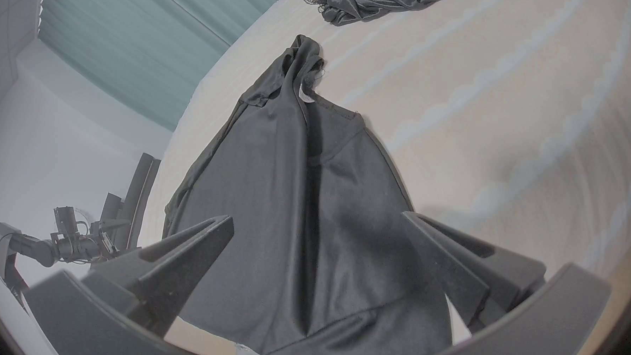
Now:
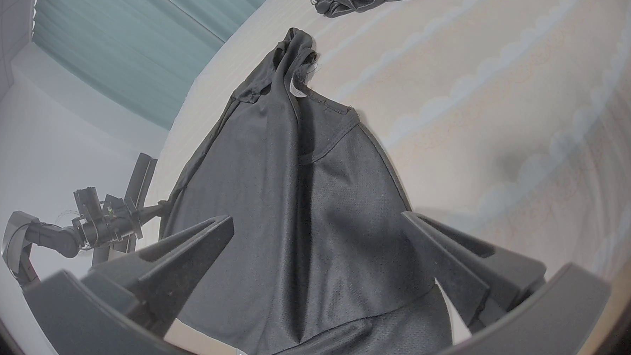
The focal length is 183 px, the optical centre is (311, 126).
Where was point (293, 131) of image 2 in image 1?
[302, 134]
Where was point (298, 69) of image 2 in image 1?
[307, 75]
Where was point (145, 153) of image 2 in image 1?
[148, 153]
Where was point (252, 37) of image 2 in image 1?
[258, 41]
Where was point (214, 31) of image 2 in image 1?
[220, 34]
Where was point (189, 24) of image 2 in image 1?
[195, 27]
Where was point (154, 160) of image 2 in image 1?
[157, 161]
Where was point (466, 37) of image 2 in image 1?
[465, 48]
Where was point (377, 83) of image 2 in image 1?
[382, 90]
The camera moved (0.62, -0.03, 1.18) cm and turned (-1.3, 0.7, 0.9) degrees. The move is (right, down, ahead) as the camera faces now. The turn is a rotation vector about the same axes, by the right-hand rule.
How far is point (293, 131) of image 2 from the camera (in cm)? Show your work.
Match in image 1: (302, 134)
Lens distortion: small
Corrected for the turn = (302, 134) rotated by (1.3, -0.7, -0.9) degrees = (300, 130)
Disparity in x = 300 - 293 = 7 px, too small to triangulate
Depth: about 18.6 cm
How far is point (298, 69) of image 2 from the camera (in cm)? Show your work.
Match in image 1: (307, 75)
Lens distortion: small
Corrected for the turn = (307, 75) rotated by (1.3, -0.7, -0.9) degrees = (304, 71)
Disparity in x = 304 - 298 = 6 px, too small to triangulate
Depth: about 24.4 cm
